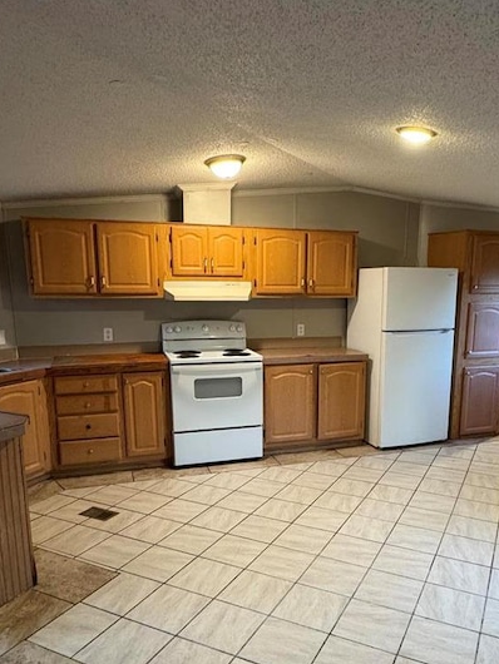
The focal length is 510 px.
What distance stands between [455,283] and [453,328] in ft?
1.33

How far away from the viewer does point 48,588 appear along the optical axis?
2.47 meters

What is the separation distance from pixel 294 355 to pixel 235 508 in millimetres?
1601

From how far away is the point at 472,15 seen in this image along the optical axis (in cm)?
147

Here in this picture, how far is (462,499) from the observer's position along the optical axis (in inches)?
133

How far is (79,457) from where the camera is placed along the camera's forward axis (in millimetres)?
3987

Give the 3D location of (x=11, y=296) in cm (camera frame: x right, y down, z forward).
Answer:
(-194, -26, 445)

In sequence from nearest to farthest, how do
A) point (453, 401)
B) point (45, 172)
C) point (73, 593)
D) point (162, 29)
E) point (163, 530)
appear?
point (162, 29) < point (73, 593) < point (163, 530) < point (45, 172) < point (453, 401)

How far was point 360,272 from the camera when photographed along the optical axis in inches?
187

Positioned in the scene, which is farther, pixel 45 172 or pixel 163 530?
pixel 45 172

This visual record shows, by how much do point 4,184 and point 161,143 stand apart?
4.39 feet

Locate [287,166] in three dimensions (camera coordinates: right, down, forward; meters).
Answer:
(0.31, -1.24, 4.04)

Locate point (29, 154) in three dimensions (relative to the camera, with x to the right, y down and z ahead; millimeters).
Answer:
(-1282, -1022, 3282)

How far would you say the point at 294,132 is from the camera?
121 inches

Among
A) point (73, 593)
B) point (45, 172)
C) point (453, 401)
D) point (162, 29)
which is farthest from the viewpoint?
point (453, 401)

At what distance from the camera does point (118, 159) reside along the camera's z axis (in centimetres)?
354

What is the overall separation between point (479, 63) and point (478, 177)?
2.07 m

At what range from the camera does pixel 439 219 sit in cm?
509

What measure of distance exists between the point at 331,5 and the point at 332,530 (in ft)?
8.42

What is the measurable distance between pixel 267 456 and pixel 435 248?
2.57m

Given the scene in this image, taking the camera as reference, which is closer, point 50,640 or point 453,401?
point 50,640

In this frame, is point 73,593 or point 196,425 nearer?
point 73,593

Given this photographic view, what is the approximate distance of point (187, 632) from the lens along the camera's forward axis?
2.08 metres
